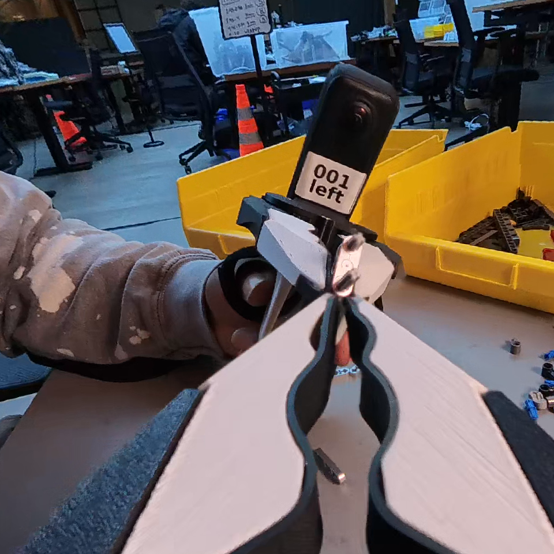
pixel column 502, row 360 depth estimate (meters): 0.327
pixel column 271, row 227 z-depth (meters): 0.215
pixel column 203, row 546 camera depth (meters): 0.063
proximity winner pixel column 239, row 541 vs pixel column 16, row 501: pixel column 239, row 541
